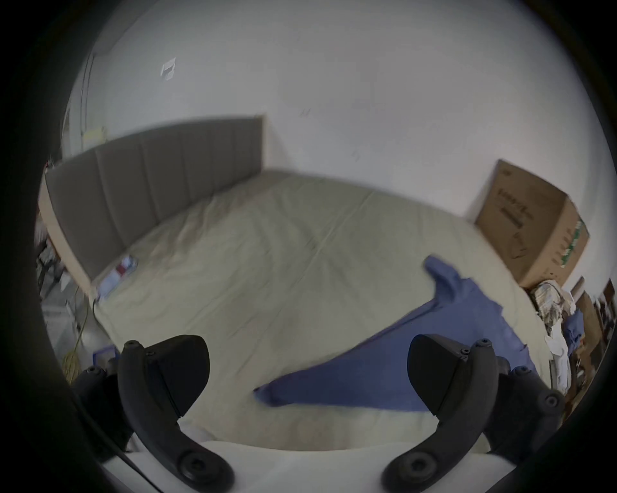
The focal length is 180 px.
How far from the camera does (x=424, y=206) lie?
0.927 m

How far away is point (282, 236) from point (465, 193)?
1.157 m

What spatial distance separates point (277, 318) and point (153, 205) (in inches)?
21.90

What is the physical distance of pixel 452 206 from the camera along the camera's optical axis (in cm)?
91.4

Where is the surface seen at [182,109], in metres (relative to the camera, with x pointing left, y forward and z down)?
(1.088, 1.006, -1.188)

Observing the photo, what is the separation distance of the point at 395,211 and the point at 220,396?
886 mm

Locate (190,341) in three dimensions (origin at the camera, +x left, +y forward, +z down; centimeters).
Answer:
(5.4, 6.5, 4.3)

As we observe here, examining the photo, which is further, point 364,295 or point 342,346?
point 364,295

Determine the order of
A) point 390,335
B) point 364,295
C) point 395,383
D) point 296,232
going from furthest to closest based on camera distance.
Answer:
point 296,232 → point 364,295 → point 390,335 → point 395,383

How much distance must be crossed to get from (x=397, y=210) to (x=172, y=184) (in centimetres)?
96.3

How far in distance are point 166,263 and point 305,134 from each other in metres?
1.007

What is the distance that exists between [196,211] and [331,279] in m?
0.554

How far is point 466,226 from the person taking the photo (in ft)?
2.706

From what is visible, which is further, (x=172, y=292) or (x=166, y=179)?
(x=166, y=179)

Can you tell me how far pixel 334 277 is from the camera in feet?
1.333

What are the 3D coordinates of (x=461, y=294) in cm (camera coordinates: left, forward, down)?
(-43.3, 38.6, 13.5)

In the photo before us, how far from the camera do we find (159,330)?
24.0cm

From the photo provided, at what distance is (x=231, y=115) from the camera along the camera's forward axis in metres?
0.989

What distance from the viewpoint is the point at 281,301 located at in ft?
1.122

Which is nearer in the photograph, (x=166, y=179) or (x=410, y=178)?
(x=166, y=179)

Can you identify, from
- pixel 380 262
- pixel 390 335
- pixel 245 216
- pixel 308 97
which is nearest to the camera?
pixel 390 335

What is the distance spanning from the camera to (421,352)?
0.226 ft

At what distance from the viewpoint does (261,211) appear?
2.075ft
